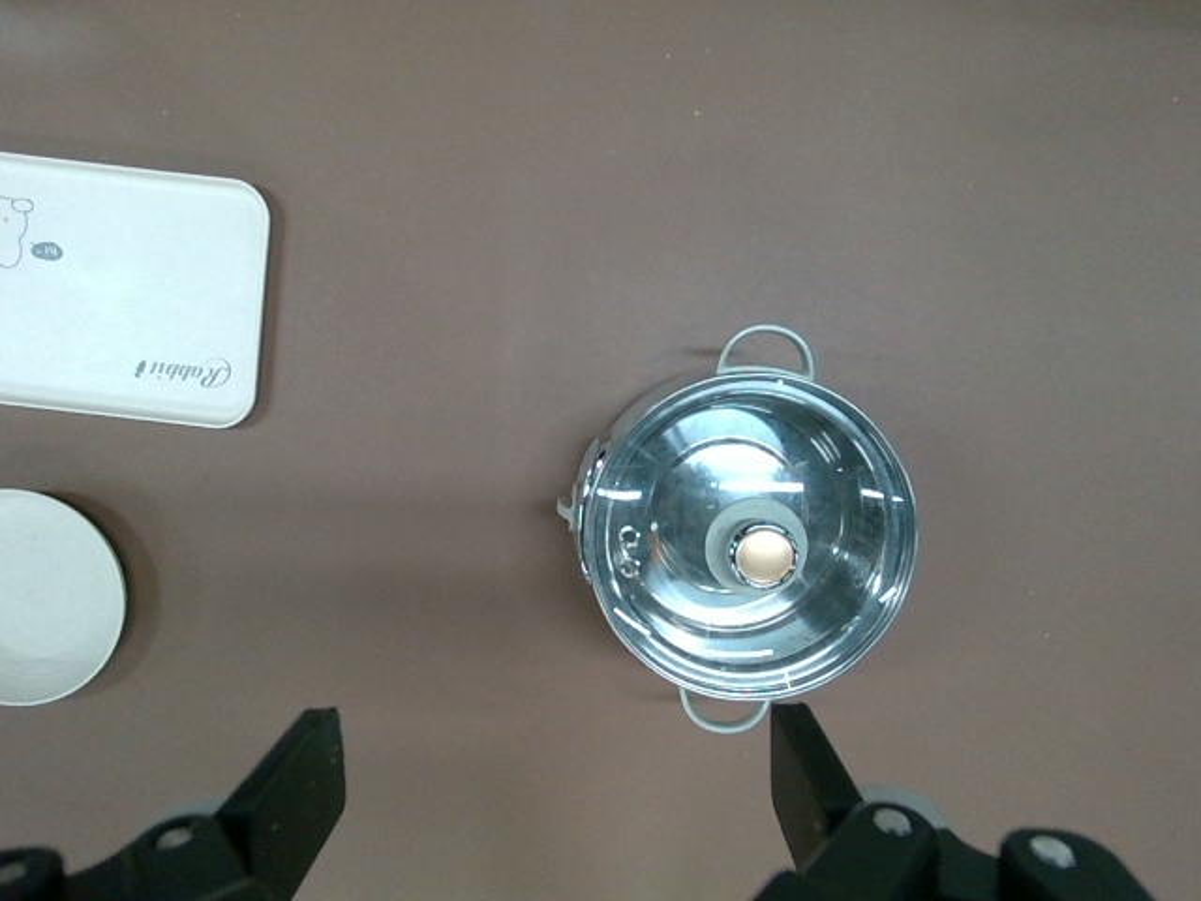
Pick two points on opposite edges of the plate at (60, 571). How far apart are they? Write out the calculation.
Physical size ≈ 17.6 cm
Edges: (62, 503), (62, 697)
Size in the image = 697 - 503 = 194 px
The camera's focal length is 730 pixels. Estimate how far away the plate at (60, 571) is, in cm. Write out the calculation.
Distance = focal length * physical size / size in the image = 730 * 17.6 / 194 = 66.2 cm
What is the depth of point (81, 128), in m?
0.641
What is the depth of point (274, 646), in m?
0.674
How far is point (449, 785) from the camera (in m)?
0.682
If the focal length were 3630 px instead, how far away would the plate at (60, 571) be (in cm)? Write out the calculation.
Distance = focal length * physical size / size in the image = 3630 * 17.6 / 194 = 329.3 cm
